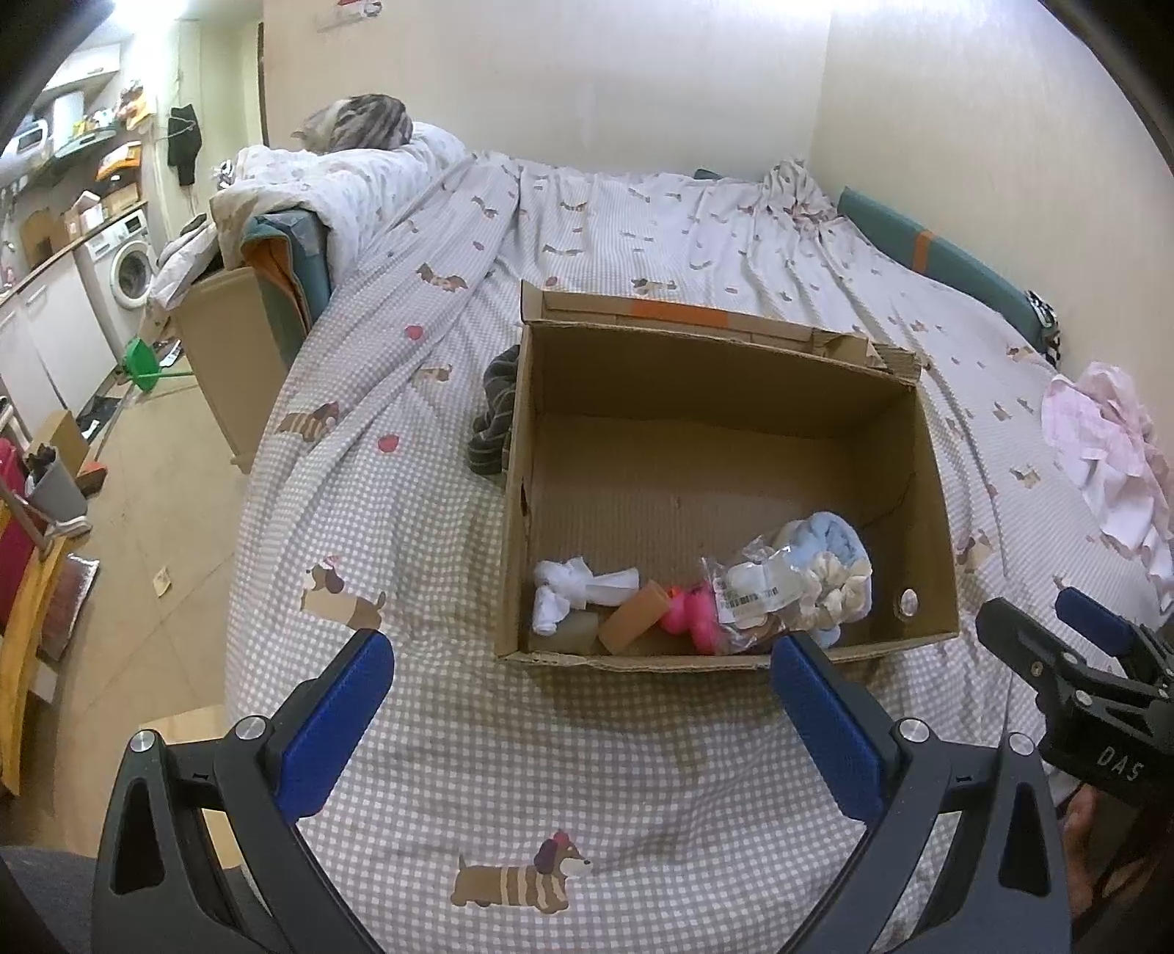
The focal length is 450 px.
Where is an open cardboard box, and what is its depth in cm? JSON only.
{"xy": [660, 381], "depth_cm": 29.4}
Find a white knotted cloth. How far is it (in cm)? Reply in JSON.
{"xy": [566, 594], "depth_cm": 27.1}
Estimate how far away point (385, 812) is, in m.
0.19
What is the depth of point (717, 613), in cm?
25.9
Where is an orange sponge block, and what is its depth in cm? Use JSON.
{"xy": [635, 615], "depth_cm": 27.9}
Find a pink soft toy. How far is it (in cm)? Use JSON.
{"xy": [689, 613], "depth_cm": 26.8}
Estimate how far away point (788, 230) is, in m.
1.07
